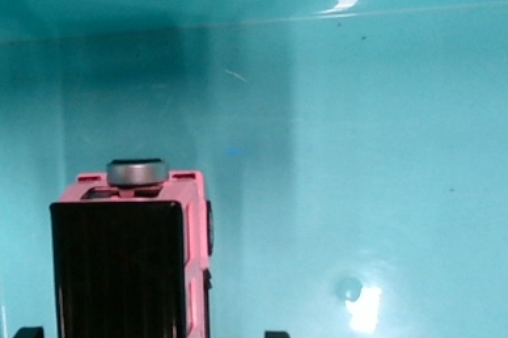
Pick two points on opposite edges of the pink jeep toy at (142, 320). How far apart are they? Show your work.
True size: about 5.0 cm
Endpoints: (58, 323), (208, 319)
Apparent size = sqrt((208 - 58)^2 + (323 - 319)^2) = 150 px
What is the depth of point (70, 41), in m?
0.209
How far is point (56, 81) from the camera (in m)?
0.211
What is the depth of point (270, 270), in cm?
20.7
